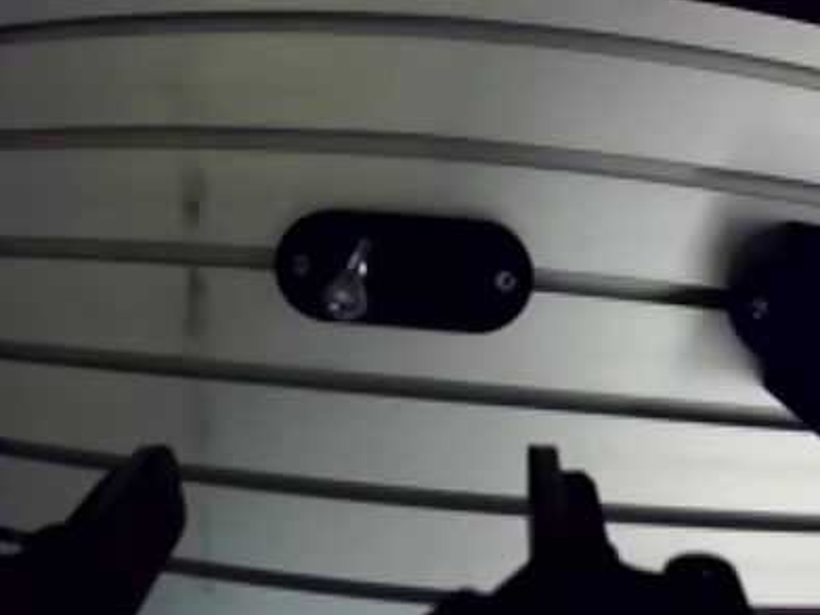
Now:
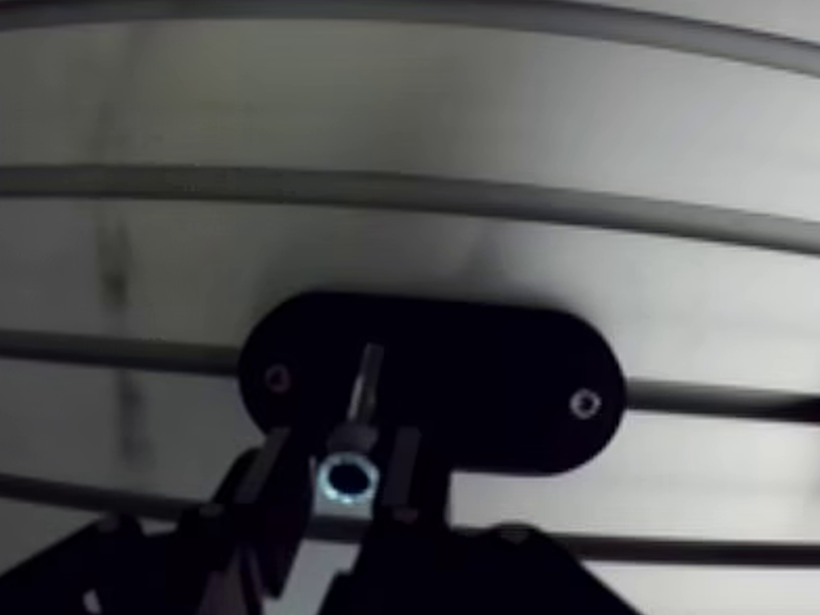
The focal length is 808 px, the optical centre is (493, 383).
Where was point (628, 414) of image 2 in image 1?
[536, 293]
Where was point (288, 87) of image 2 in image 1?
[315, 76]
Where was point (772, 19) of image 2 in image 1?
[634, 26]
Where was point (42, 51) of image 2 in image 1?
[147, 49]
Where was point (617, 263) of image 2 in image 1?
[530, 190]
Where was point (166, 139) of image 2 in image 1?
[233, 109]
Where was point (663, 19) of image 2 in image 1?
[561, 30]
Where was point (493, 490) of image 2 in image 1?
[441, 346]
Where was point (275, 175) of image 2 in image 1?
[305, 134]
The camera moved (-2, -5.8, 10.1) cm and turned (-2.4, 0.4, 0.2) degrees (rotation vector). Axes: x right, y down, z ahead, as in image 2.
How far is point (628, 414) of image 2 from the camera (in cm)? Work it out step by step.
In image 1: (536, 293)
Lens distortion: small
Without the rotation = (536, 293) rotated by (2.4, -0.4, -0.2) degrees = (530, 258)
Disparity in y = 258 - 414 = -156 px
Pixels from centre = 258 - 383 = -125 px
Depth = (focal length * move down - pixels from centre * move ahead) / disparity = (808 * (-5.8) - (-125) * 10.1) / (-156) = (-4686.4 - (-1262.5)) / (-156) = -3423.9 / (-156) = 21.9 cm
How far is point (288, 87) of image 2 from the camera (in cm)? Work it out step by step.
In image 1: (315, 76)
Lens distortion: too large to triangulate
Estimated depth ~ 19.5 cm
